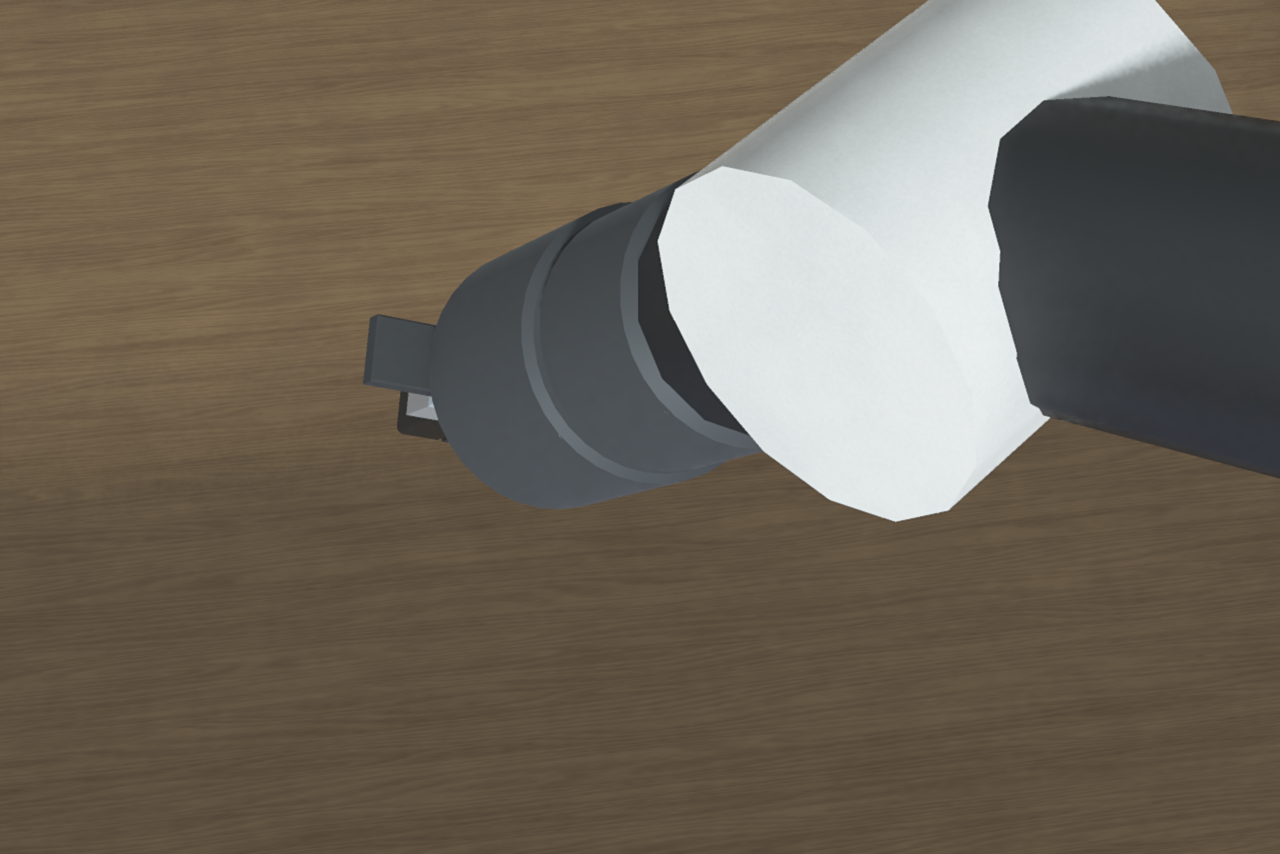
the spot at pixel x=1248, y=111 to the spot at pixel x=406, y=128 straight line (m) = 0.77
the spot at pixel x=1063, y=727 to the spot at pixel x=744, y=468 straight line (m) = 0.34
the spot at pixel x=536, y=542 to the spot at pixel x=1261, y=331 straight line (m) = 1.58
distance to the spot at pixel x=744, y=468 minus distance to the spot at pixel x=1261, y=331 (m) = 1.62
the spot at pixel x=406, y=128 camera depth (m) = 2.22
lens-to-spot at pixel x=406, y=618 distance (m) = 1.87
